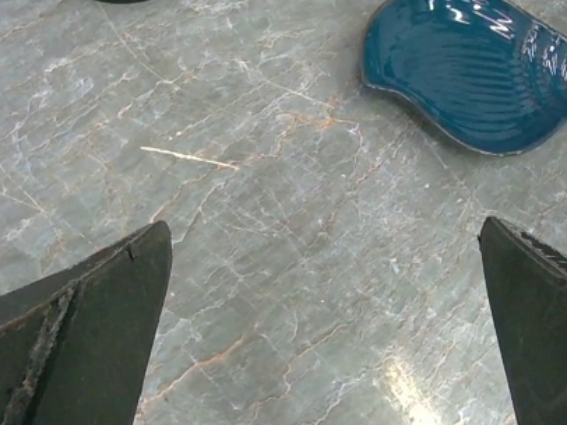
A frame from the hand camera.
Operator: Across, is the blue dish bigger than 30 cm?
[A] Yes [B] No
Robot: B
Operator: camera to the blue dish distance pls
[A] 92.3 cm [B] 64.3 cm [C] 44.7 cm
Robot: C
